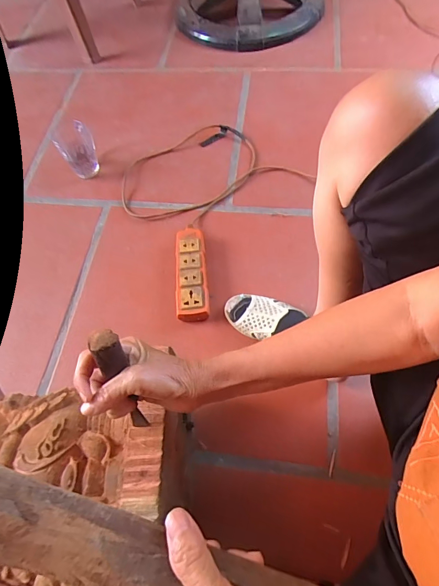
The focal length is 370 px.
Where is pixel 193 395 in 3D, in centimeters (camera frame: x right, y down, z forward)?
(-2.5, 9.8, 35.6)

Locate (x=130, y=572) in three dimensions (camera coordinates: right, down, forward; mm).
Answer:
(-56, 177, 234)

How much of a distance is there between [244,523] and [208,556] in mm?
382

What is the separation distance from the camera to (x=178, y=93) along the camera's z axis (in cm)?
104.4

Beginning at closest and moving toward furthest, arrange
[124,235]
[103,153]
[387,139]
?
[387,139] → [124,235] → [103,153]

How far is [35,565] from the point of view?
0.237m

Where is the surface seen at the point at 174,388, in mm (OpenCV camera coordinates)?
(-42, 89, 346)

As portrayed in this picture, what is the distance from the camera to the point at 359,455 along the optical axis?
1.916ft

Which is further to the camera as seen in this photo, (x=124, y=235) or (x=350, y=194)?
(x=124, y=235)

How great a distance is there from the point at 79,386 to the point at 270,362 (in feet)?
0.584

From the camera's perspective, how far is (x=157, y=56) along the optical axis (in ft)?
3.796

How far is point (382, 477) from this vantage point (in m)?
0.565

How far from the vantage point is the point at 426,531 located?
0.284 metres

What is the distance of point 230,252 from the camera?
78.9 cm

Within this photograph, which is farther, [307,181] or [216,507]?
[307,181]

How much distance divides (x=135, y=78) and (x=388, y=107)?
1.009m

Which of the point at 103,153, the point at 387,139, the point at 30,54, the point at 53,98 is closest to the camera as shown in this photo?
the point at 387,139

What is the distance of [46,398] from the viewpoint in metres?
0.500

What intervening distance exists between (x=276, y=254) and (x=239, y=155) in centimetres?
29.8

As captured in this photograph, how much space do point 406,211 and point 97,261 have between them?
0.633m

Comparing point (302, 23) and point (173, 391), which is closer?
point (173, 391)

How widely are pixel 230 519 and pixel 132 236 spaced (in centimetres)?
57.6

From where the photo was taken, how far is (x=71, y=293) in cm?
78.5
